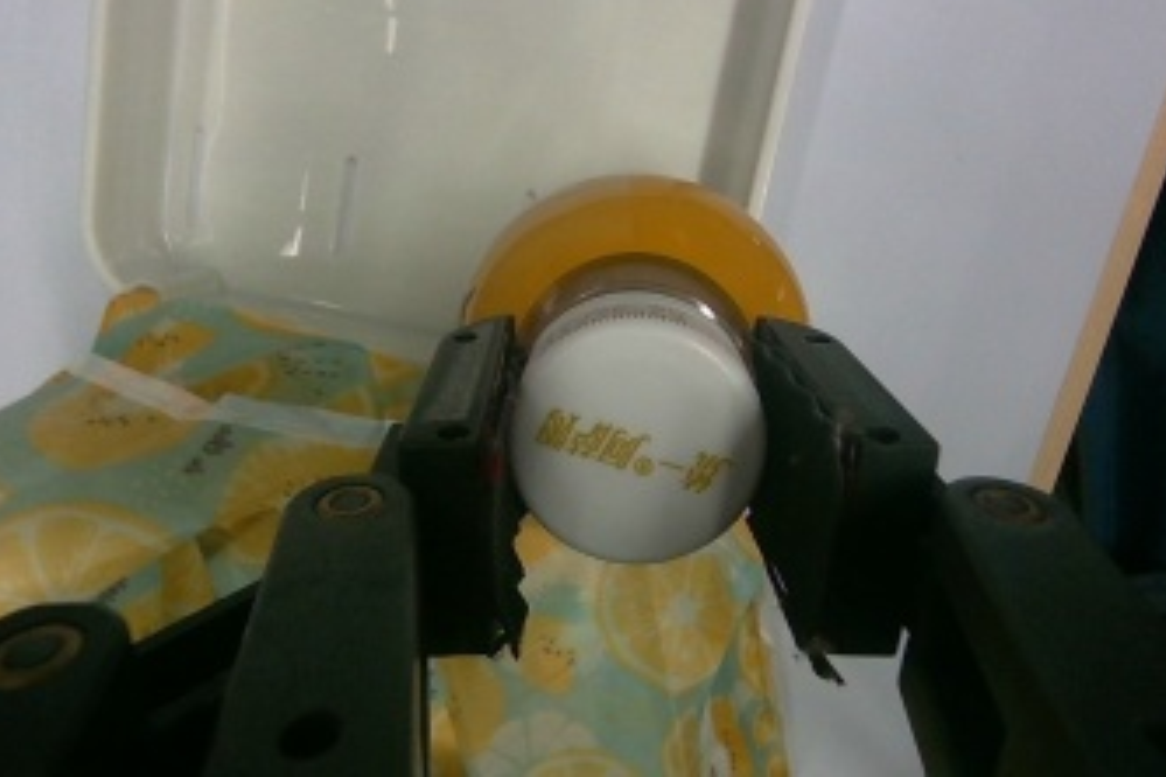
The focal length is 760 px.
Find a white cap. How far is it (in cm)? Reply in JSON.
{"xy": [639, 421], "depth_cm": 9.0}
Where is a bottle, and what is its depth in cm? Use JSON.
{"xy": [632, 274], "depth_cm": 11.3}
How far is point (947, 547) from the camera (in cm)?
6.9
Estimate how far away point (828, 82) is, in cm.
25.0
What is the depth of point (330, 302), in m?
0.28
